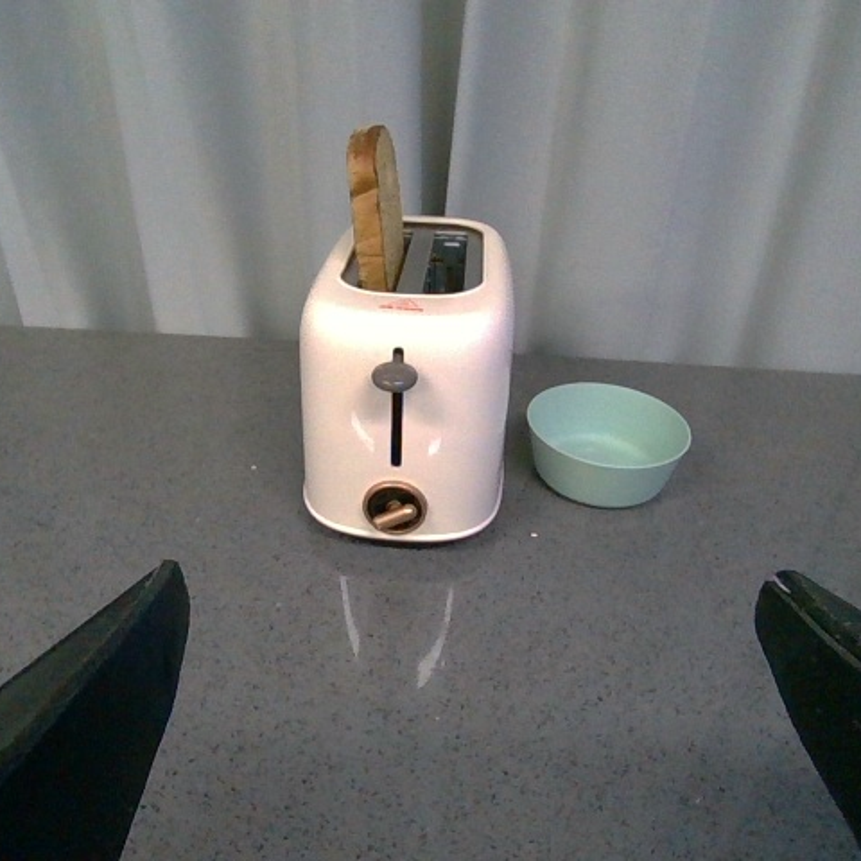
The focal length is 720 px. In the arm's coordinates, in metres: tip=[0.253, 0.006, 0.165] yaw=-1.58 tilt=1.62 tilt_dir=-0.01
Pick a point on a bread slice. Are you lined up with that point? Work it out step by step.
Bread slice: at (377, 205)
Going straight down, the gripper lands: below the image
Offset right in the image: about -0.023 m
Offset up in the image: about 0.368 m
Image right, in the arm's axes = (cos(yaw), sin(yaw)) = (cos(-1.58), sin(-1.58)) = (-0.009, -1.000)
Image up, in the arm's axes = (-sin(yaw), cos(yaw)) = (1.000, -0.009)
Move = offset right * image right + offset up * image up = -0.023 * (-0.009, -1.000) + 0.368 * (1.000, -0.009) = (0.368, 0.020) m
Goal = tip + move = (0.253, 0.006) + (0.368, 0.020) = (0.621, 0.026) m
Distance to move = sqrt(0.368^2 + 0.020^2) = 0.369 m
Lined up (within 0.02 m)? 0.369 >= 0.02, so no
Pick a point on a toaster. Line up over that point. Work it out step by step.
Toaster: at (404, 413)
Going straight down, the gripper lands: below the image
Offset right in the image: about -0.004 m
Offset up in the image: about 0.286 m
Image right, in the arm's axes = (cos(yaw), sin(yaw)) = (cos(-1.58), sin(-1.58)) = (-0.009, -1.000)
Image up, in the arm's axes = (-sin(yaw), cos(yaw)) = (1.000, -0.009)
Move = offset right * image right + offset up * image up = -0.004 * (-0.009, -1.000) + 0.286 * (1.000, -0.009) = (0.286, 0.001) m
Goal = tip + move = (0.253, 0.006) + (0.286, 0.001) = (0.539, 0.007) m
Distance to move = sqrt(0.286^2 + 0.001^2) = 0.286 m
Lined up before moving (within 0.02 m)? 0.286 >= 0.02, so no
